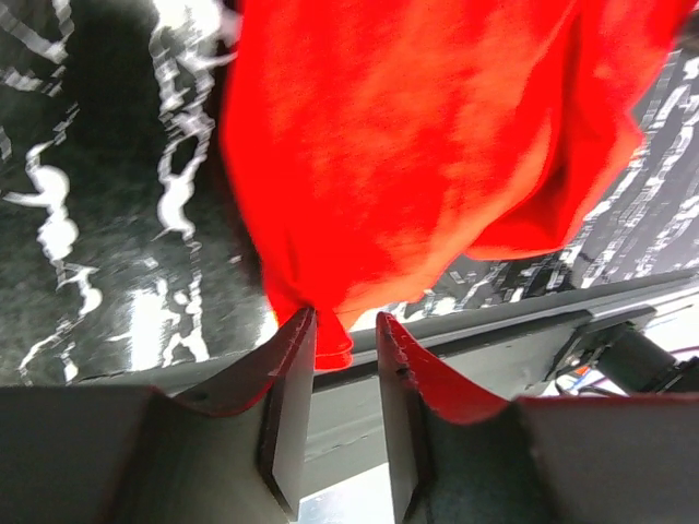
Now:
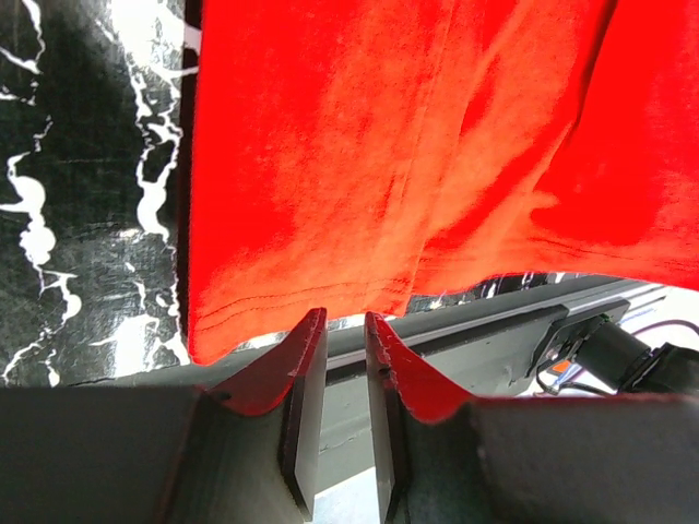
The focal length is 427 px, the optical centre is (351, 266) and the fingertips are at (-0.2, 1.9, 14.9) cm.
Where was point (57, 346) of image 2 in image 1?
[76, 339]
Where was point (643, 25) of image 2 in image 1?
out of view
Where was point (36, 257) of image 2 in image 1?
[55, 251]
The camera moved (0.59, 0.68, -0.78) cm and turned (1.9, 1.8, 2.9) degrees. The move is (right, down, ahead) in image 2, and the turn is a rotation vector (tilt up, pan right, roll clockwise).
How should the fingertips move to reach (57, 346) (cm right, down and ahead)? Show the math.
In image 1: (76, 339)
Lens distortion: small
Without the rotation = (76, 339) rotated by (-1.9, -1.8, -2.9) degrees = (59, 370)
Parallax in y = 370 - 346 = 24 px
Pixels from centre = 370 - 266 = 104 px
Depth = (focal length * move down - pixels from centre * move ahead) / parallax = (427 * 0.68 - 104 * (-0.78)) / 24 = (290.36 - (-81.12)) / 24 = 371.48 / 24 = 15.5 cm
Right of the camera: about -10.8 cm
Down from the camera: about 3.0 cm
Offset = (right, down, depth) - fingertips = (-10.8, 3.0, 15.5) - (-0.2, 1.9, 14.9) = (-10.6, 1.1, 0.6) cm
If I closed now, would that point be between the fingertips? no
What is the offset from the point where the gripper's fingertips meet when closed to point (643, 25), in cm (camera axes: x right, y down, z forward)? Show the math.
In image 1: out of view, so can't triangulate
Depth by eye: about 20.9 cm
Right of the camera: about 14.5 cm
Down from the camera: about -11.9 cm
Offset = (right, down, depth) - fingertips = (14.5, -11.9, 20.9) - (-0.2, 1.9, 14.9) = (14.7, -13.8, 6.0) cm
If I closed now, would that point be between the fingertips? no
